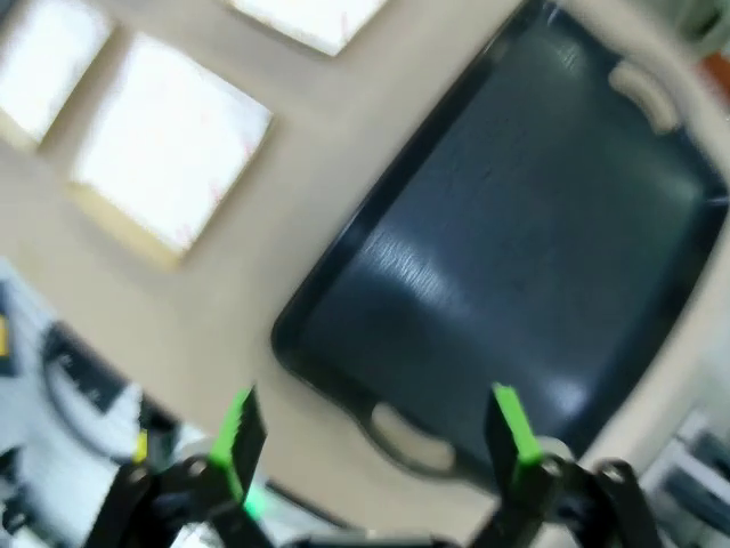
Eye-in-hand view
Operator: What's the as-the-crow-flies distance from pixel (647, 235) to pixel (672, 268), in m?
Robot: 0.046m.
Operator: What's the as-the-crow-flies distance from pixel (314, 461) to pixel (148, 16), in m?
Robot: 0.416m.
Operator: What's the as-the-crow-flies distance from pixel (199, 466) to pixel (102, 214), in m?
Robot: 0.281m.
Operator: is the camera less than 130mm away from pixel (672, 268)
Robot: No.
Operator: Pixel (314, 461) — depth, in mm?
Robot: 326mm.
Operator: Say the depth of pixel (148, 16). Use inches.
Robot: 10.8in.
